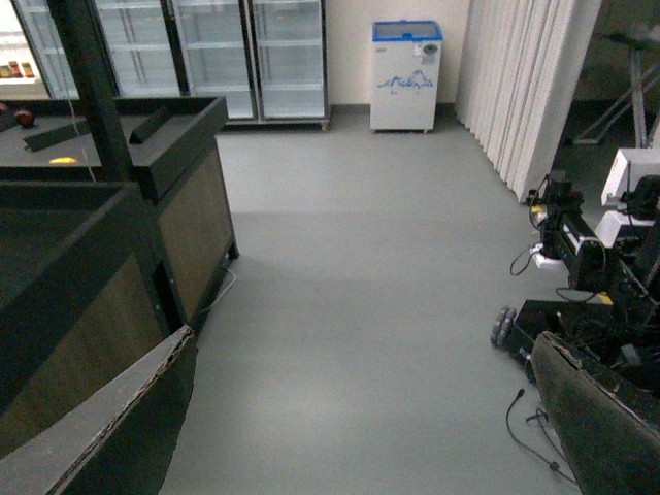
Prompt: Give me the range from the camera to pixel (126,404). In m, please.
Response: It's about 0.072 metres away.

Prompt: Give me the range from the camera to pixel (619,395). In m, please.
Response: It's about 0.075 metres away.

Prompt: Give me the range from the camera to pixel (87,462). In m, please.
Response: It's about 0.062 metres away.

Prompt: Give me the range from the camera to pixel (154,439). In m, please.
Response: It's about 0.080 metres away.

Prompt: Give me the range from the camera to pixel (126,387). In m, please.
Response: It's about 0.076 metres away.

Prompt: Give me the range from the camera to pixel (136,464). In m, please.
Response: It's about 0.075 metres away.

